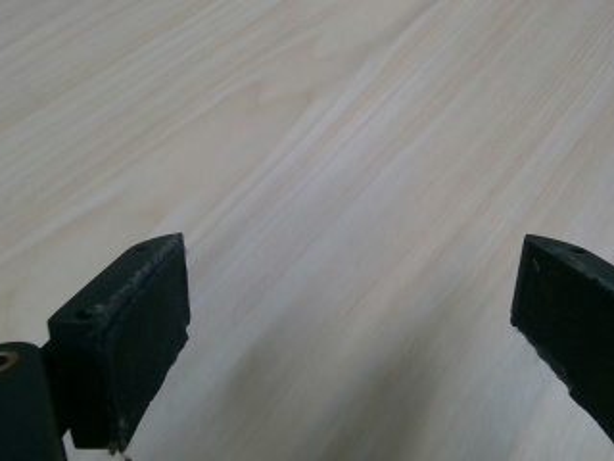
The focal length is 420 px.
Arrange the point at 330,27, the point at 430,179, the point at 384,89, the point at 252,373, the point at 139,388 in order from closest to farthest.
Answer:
the point at 139,388 → the point at 252,373 → the point at 430,179 → the point at 384,89 → the point at 330,27

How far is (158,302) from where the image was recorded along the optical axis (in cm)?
8.3

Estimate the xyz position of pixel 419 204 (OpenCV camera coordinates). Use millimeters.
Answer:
(42, -10, 154)

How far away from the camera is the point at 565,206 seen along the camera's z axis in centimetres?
15.3

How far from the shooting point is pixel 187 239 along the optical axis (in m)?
0.149

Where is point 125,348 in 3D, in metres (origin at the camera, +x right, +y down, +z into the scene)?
(-0.031, 0.020, 0.071)

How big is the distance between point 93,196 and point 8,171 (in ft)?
0.125

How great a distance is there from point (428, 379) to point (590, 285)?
2.50 inches

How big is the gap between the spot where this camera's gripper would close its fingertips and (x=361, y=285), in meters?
0.029

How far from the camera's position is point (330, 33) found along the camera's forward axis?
0.200 metres

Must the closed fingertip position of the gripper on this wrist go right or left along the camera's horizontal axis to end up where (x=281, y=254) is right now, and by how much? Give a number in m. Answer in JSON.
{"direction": "left", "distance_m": 0.021}

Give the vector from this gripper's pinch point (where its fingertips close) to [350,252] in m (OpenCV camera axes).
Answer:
(0.003, 0.000, 0.032)

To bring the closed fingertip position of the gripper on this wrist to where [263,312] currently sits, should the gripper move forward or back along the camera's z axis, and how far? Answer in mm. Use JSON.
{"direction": "forward", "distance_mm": 22}

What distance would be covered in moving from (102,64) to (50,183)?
66mm

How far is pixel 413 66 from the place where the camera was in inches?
7.45

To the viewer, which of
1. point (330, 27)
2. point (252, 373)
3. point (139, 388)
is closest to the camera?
point (139, 388)

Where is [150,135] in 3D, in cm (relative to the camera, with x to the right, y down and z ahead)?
(-6.4, -3.9, 17.1)

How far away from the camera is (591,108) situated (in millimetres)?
176

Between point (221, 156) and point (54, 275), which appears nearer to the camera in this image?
point (54, 275)

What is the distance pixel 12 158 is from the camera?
167mm

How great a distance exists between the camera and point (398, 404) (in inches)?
4.81

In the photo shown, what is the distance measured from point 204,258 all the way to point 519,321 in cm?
9.9

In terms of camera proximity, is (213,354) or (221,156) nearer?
(213,354)

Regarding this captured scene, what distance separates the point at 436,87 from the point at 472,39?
4.0cm

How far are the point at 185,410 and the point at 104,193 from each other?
0.086 m

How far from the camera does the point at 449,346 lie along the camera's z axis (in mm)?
130

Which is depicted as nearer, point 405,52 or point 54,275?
point 54,275
